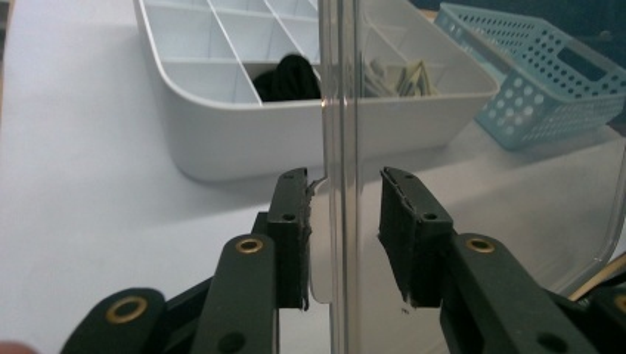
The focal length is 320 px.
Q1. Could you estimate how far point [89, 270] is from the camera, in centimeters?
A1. 17.4

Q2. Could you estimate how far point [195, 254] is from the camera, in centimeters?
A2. 19.7

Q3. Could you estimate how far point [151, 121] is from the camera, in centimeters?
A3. 25.7

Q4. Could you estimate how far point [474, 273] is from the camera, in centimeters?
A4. 6.0

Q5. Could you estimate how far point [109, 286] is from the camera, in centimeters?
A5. 17.2

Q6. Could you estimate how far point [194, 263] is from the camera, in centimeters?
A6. 19.3

